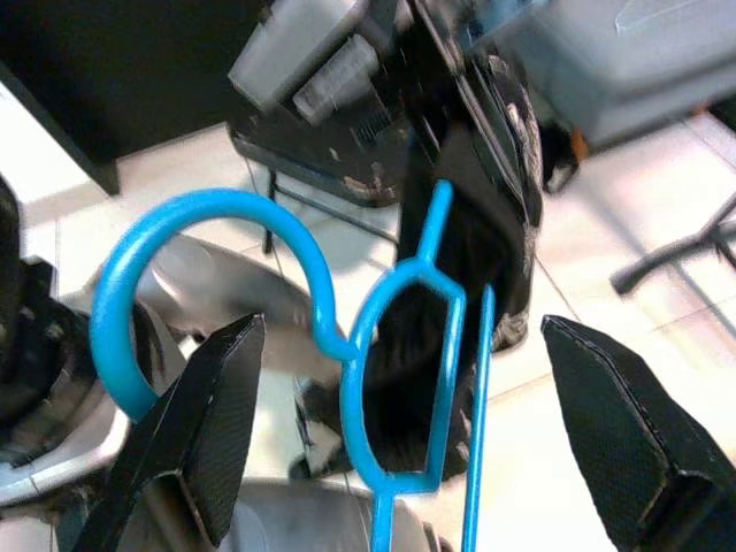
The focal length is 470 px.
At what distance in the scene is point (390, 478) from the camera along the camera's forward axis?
0.447 ft

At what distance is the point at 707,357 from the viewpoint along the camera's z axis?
0.855m

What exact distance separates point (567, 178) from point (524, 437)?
58.5 centimetres

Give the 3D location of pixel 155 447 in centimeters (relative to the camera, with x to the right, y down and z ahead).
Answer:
(-3.2, 2.7, 7.0)

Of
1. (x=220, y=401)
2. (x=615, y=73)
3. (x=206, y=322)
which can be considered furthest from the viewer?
(x=615, y=73)

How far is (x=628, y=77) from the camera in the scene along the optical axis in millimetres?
823

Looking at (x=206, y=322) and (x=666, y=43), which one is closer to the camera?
(x=206, y=322)

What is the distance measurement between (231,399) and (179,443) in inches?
0.61

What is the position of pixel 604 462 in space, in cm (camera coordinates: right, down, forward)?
(4.3, 3.5, 8.5)

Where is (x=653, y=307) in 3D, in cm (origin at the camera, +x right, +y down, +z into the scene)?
(56.2, 7.5, 92.1)

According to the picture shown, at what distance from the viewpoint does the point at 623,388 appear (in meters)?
0.080

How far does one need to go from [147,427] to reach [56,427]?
0.180 meters

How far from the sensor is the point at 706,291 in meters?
0.924

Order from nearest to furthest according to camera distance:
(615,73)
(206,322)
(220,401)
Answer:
(220,401)
(206,322)
(615,73)

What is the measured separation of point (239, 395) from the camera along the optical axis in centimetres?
8.9

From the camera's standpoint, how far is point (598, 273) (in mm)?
979

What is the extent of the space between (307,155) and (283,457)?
527mm

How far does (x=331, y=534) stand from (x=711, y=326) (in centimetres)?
92.2

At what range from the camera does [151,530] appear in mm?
66

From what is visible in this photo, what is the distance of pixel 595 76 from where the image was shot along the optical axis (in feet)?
2.766

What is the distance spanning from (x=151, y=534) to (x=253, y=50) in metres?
0.117

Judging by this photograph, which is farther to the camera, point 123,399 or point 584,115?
point 584,115
